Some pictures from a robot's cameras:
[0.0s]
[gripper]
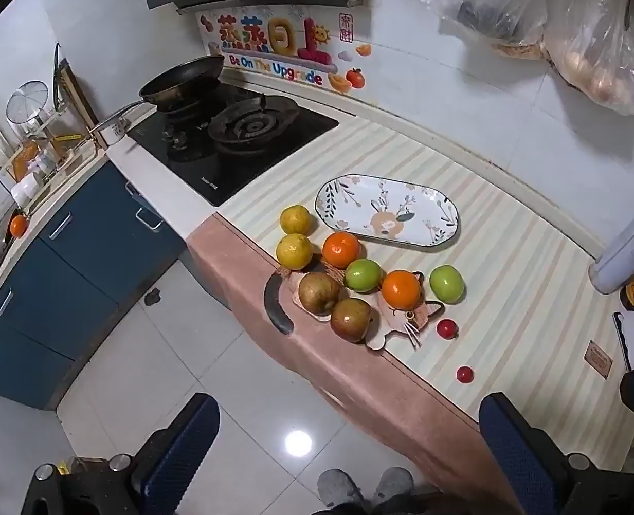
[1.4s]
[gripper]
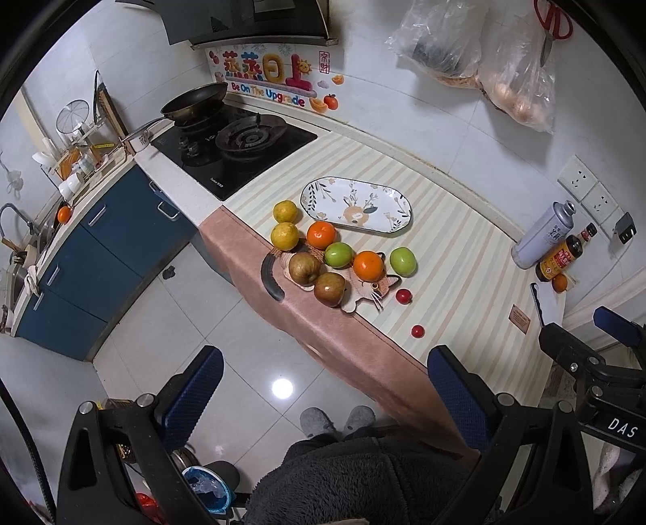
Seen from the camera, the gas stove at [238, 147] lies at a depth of 707 mm.
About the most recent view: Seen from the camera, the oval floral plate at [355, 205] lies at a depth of 614 mm.
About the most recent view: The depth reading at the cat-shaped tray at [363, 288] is 521 mm.
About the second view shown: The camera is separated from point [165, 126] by 905 mm.
